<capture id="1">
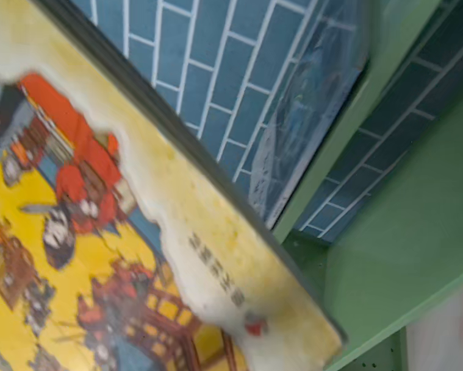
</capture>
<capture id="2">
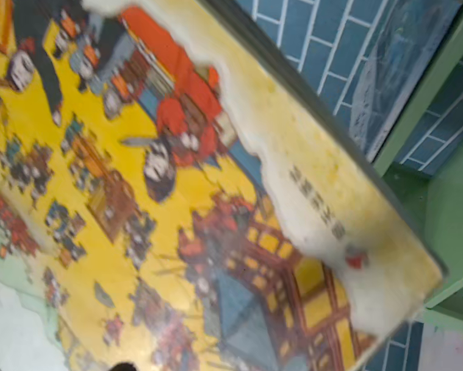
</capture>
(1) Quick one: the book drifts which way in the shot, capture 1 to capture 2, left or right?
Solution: Right
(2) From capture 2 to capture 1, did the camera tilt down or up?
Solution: Up
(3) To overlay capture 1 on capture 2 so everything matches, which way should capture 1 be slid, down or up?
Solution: Up
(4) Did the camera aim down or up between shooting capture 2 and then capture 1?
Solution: Up
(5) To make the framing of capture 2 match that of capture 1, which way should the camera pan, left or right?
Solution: Right
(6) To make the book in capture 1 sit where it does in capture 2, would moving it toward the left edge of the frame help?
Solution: No
